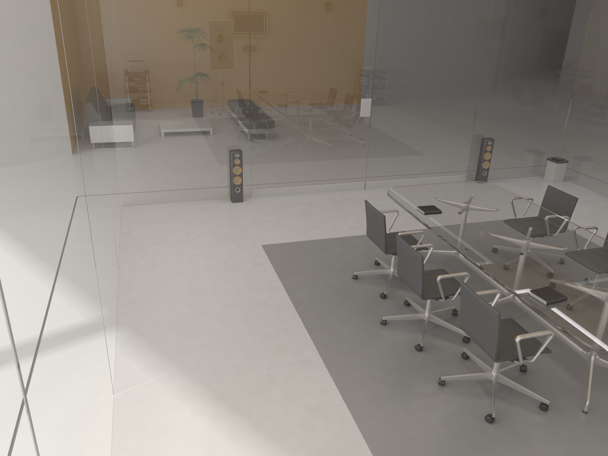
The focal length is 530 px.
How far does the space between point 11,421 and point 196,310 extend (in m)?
3.46

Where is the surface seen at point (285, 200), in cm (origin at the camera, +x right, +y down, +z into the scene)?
(-25, -37, 724)

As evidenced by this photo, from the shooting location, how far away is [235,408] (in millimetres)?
3530

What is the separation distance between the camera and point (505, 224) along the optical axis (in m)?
4.77

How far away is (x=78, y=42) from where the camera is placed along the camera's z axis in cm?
342

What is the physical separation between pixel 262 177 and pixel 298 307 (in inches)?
117

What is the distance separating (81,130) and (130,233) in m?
3.13

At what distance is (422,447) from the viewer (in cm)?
326

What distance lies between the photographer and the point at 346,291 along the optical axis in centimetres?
500

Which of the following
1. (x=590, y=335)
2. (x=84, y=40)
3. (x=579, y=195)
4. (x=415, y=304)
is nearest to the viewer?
(x=590, y=335)

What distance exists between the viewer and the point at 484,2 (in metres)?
7.23

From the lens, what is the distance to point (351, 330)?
14.5 ft

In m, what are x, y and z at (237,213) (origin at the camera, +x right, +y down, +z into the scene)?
(-0.86, -0.19, 6.77)

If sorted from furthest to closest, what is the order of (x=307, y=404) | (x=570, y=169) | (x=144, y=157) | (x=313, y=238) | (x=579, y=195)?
(x=570, y=169)
(x=579, y=195)
(x=144, y=157)
(x=313, y=238)
(x=307, y=404)

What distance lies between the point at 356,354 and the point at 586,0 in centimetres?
673

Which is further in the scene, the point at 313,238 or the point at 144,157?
the point at 144,157

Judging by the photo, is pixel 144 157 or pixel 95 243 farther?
pixel 144 157

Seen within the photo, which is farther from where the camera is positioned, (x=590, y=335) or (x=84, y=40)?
(x=84, y=40)

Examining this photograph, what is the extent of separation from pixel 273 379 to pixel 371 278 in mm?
1790

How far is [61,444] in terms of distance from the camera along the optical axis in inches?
68.0

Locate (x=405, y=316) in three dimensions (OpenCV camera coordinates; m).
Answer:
(0.86, 0.75, 4.45)

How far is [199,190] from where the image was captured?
23.3 feet

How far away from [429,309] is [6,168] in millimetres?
3645
